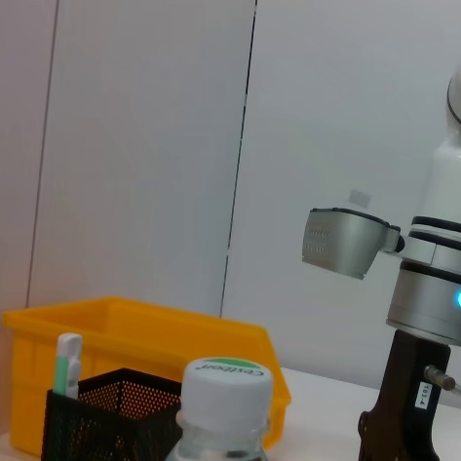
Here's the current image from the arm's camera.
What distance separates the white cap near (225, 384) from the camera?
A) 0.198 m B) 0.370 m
A
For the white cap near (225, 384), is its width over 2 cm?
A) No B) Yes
B
